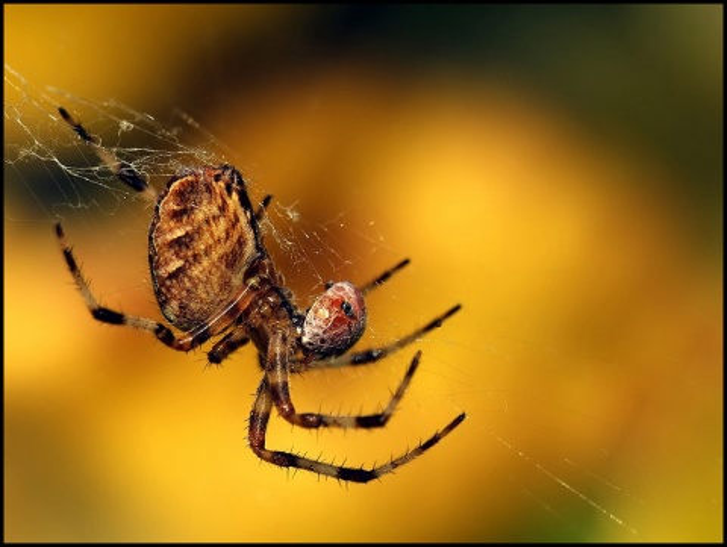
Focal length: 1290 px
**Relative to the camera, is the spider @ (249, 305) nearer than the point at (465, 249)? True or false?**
True

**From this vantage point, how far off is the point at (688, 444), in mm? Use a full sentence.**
Relative to the camera, the point at (688, 444) sits at a depth of 124 mm.

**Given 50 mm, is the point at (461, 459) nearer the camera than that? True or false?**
False

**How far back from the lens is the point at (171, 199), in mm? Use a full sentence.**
Seen from the camera, the point at (171, 199) lies at a depth of 83 mm.

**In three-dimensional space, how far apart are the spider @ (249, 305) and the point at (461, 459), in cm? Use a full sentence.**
The Euclidean distance from the spider @ (249, 305) to the point at (461, 459) measures 3.8 cm.

